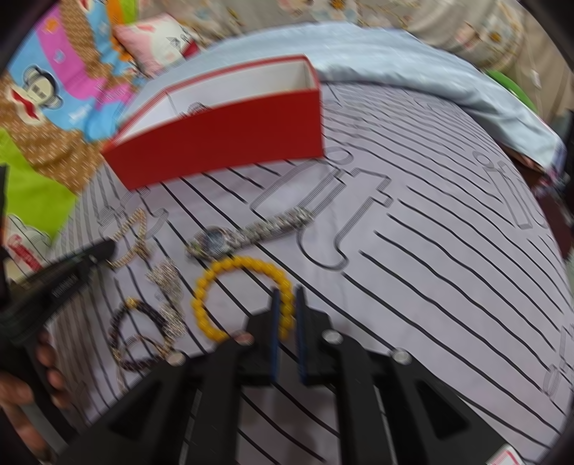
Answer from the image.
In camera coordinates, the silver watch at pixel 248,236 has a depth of 5.9 in.
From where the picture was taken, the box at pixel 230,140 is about 6.6 in away.
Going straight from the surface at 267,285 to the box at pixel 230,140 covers 4.8 in.
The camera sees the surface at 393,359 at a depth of 2.4 in.
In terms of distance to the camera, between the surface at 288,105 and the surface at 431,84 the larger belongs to the surface at 431,84.
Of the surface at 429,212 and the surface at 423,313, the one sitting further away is the surface at 429,212.
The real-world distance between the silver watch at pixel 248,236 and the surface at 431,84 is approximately 15.8 in.
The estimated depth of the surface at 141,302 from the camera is 5.2 in.
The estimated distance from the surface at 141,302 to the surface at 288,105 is 7.1 in.
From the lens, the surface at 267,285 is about 5.2 in away.
